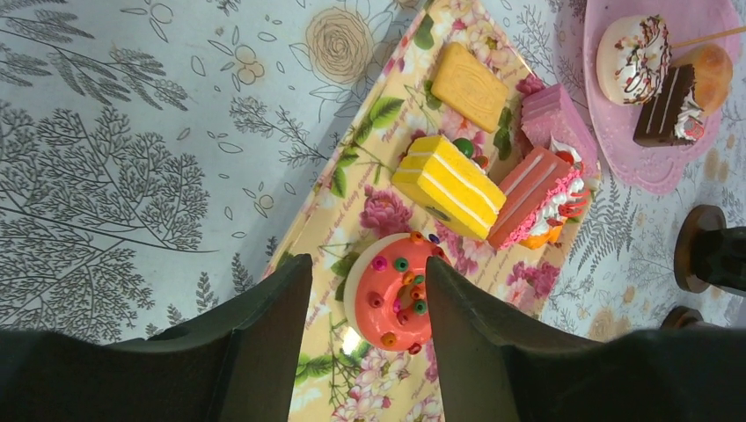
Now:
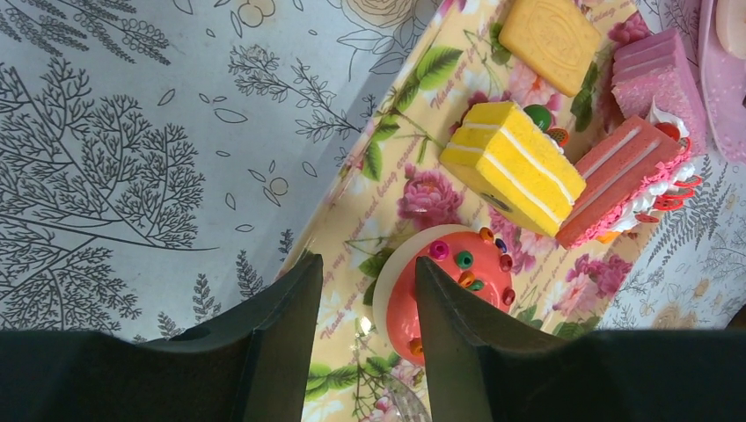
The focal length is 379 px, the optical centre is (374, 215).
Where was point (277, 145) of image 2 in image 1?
[265, 170]
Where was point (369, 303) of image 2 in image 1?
[340, 299]
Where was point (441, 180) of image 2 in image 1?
[393, 197]
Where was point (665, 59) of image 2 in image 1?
[554, 104]
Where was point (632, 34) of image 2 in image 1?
[532, 87]
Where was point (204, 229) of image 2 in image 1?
[207, 235]
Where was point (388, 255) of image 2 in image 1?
[355, 258]
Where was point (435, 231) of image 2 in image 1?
[391, 238]
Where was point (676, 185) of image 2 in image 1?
[573, 195]
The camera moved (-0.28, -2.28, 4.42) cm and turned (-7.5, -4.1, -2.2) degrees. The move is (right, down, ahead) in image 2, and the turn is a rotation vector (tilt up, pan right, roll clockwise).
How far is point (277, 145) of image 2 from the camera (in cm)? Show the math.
In image 1: (265, 170)
Lens distortion: small
Without the rotation = (265, 170) rotated by (7.5, 4.1, 2.2) degrees = (294, 116)
Shift in y = 116 - 145 = -29 px
Pixels from centre = 116 - 215 = -99 px
Depth = (focal length * move down - pixels from centre * move ahead) / shift = (379 * (-2.28) - (-99) * 4.42) / (-29) = (-864.12 - (-437.58)) / (-29) = -426.54 / (-29) = 14.7 cm
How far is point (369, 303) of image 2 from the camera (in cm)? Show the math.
In image 1: (340, 299)
Lens distortion: small
Without the rotation = (340, 299) rotated by (7.5, 4.1, 2.2) degrees = (365, 247)
Shift in y = 247 - 303 = -56 px
Pixels from centre = 247 - 215 = 32 px
Depth = (focal length * move down - pixels from centre * move ahead) / shift = (379 * (-2.28) - 32 * 4.42) / (-56) = (-864.12 - 141.44) / (-56) = -1005.56 / (-56) = 18.0 cm
